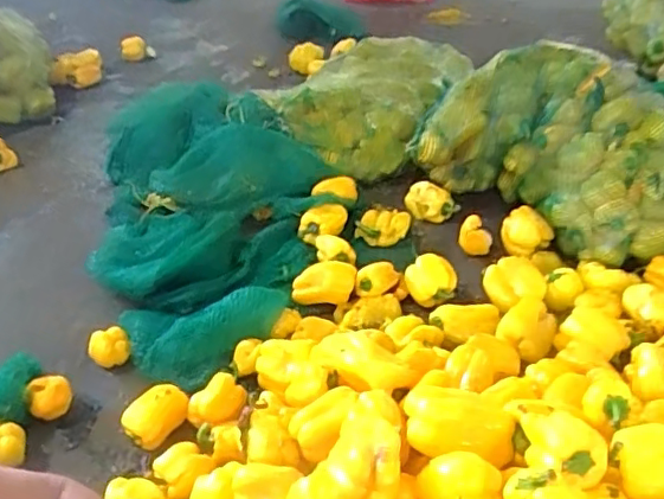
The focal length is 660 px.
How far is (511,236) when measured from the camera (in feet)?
4.349

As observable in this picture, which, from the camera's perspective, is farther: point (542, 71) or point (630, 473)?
point (542, 71)

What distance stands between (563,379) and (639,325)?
28.8cm

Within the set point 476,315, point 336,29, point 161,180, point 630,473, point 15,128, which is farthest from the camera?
point 336,29

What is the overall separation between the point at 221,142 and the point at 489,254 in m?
0.643

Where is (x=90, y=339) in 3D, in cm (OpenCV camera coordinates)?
(-39.9, 14.9, 110.7)

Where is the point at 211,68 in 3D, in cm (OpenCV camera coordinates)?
(-42.2, -63.4, 235.0)

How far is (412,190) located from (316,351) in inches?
24.20

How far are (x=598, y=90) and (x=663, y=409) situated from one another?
2.465 feet

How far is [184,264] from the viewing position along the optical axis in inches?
49.69

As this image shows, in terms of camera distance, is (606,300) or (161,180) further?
(161,180)

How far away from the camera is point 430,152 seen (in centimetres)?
138.4

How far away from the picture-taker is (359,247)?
1.368 meters

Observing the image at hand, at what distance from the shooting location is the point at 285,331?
1078 mm

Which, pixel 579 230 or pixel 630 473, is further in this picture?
pixel 579 230

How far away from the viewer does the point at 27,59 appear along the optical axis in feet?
6.118

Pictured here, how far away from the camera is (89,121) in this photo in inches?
71.75

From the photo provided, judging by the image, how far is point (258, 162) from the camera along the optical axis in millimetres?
1479

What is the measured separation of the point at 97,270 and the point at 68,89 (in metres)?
0.979

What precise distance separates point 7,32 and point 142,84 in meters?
0.386

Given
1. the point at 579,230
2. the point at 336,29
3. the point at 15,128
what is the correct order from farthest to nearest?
the point at 336,29, the point at 15,128, the point at 579,230

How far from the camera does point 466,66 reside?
6.604 ft

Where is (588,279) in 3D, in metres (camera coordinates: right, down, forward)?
(0.486, 0.056, 1.236)
